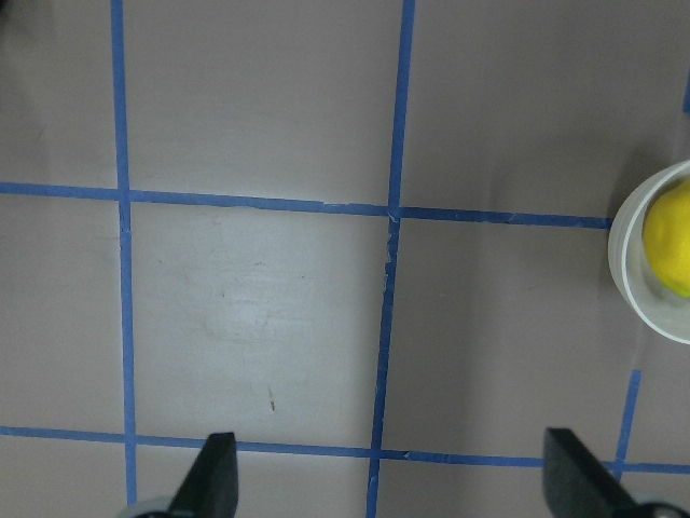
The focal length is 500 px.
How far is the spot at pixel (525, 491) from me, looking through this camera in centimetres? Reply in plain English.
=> The spot at pixel (525, 491) has a depth from the camera of 50cm.
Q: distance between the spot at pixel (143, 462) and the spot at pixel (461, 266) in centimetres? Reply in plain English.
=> Between the spot at pixel (143, 462) and the spot at pixel (461, 266), the distance is 36cm.
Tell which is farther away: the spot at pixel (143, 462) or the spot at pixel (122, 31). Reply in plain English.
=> Measured from the camera, the farther of the spot at pixel (143, 462) and the spot at pixel (122, 31) is the spot at pixel (143, 462).
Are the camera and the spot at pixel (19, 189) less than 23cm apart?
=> no
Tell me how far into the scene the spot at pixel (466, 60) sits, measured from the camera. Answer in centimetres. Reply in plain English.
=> The distance between the lens and the spot at pixel (466, 60) is 42cm.
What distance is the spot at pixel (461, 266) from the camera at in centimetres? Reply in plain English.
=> The distance from the camera to the spot at pixel (461, 266) comes out to 45cm.
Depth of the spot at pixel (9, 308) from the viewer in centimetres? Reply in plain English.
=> The picture puts the spot at pixel (9, 308) at a depth of 46cm.
